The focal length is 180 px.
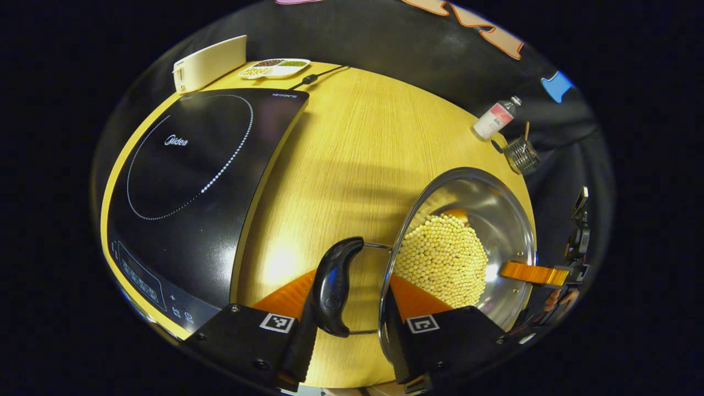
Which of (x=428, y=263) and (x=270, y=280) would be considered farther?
(x=428, y=263)

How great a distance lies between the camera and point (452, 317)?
6.0 centimetres

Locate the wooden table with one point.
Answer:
(357, 143)

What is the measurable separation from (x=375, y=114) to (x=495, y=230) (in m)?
0.283

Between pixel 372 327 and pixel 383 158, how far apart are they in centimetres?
23.9

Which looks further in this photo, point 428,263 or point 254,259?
point 428,263

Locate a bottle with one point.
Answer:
(494, 119)

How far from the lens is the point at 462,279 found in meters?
0.173

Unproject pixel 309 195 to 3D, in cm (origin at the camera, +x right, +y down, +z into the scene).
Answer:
(-4.7, -0.9, 18.5)

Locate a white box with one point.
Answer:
(209, 63)

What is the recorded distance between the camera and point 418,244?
0.185m

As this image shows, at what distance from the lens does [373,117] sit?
0.258 metres

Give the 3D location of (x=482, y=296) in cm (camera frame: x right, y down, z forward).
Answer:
(18.9, 15.7, 16.8)

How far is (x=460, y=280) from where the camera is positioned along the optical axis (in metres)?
0.172

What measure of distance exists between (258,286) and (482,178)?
0.268 m

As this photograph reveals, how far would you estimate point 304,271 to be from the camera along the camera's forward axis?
154 millimetres

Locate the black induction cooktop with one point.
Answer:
(187, 181)

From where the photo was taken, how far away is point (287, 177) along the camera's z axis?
18.6 cm

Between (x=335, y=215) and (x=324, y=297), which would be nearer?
(x=324, y=297)

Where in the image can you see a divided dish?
(275, 67)

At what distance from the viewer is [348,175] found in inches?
8.06

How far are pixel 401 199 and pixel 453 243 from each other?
95 millimetres

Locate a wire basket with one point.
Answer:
[521,155]
